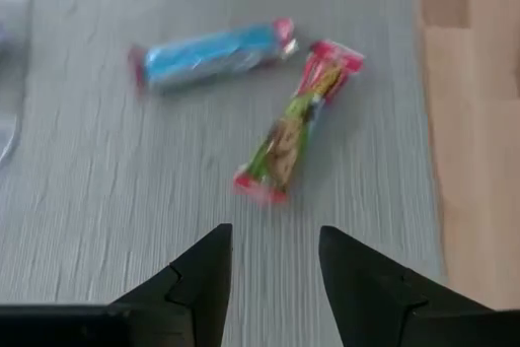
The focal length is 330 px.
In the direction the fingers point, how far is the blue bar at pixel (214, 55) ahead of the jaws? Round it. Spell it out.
eighteen centimetres

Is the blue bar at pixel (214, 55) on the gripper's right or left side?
left

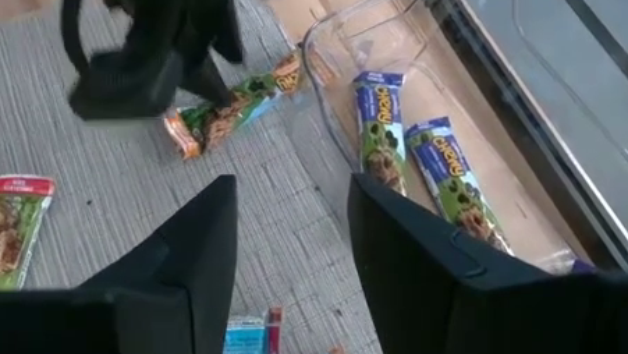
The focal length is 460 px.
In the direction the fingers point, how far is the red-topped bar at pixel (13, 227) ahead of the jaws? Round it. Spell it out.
fifteen centimetres

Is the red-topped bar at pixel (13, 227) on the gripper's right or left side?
left

